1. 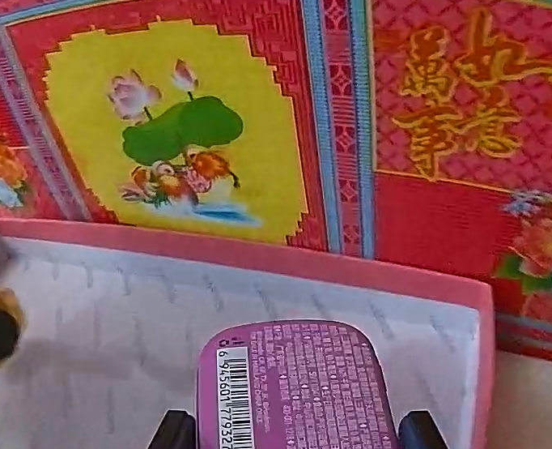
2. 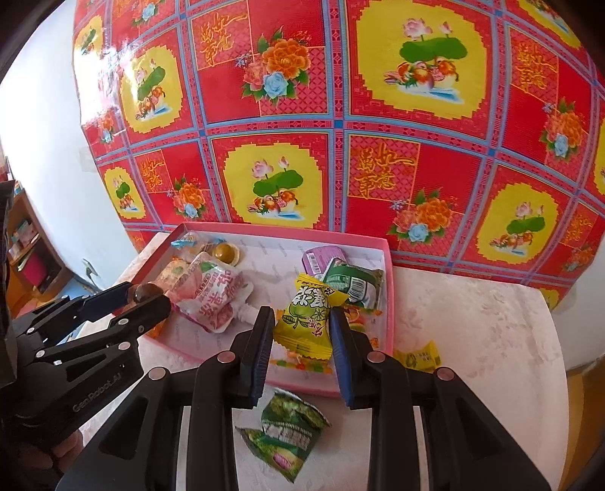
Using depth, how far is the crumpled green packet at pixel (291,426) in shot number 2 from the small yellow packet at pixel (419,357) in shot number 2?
116 mm
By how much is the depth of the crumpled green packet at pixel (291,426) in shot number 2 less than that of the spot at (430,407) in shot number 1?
61 mm
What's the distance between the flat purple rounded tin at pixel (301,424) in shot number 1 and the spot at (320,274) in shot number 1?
108 mm
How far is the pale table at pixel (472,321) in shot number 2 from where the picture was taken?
193 mm
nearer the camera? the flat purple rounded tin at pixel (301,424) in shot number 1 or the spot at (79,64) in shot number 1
the flat purple rounded tin at pixel (301,424) in shot number 1
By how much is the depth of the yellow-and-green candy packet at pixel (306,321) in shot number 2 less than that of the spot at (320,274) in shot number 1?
101 mm
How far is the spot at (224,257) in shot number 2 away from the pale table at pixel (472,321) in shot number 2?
296 mm
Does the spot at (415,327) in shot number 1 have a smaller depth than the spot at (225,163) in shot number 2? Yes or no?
yes
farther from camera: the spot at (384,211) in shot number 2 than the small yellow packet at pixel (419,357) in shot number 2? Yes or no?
yes
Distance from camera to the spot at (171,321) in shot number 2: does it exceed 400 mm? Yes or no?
no
